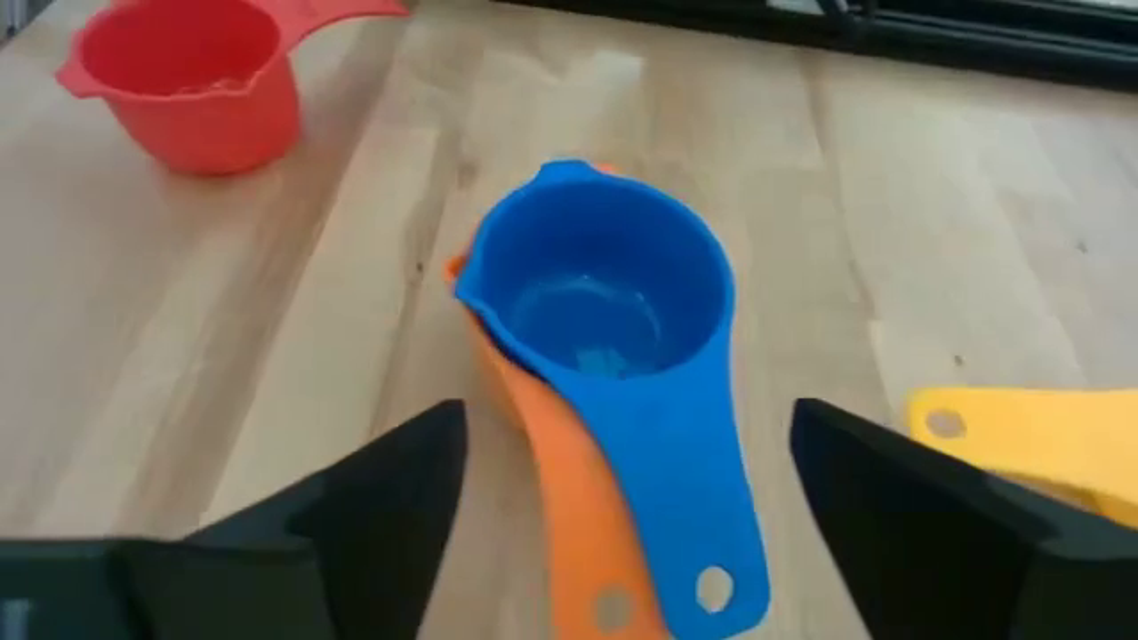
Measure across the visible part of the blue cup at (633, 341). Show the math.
Actual size ~ 12.4 cm
Edges: (531, 182), (762, 543)
Apparent size = sqrt((762 - 531)**2 + (543 - 182)**2) = 429 px
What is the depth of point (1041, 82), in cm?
36.3
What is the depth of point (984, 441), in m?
0.187
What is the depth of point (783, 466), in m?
0.202
